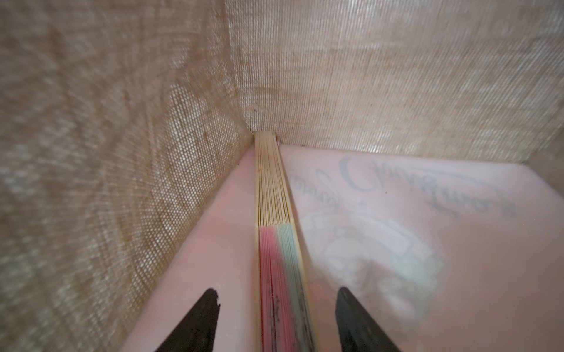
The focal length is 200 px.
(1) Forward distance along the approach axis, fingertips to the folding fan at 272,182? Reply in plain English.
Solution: Something like 9.2 centimetres.
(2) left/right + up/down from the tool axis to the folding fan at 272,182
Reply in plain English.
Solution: Approximately 0.6 centimetres left and 1.0 centimetres up.
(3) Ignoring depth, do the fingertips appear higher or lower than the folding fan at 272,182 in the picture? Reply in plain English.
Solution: In the picture, the fingertips appear lower than the folding fan at 272,182.
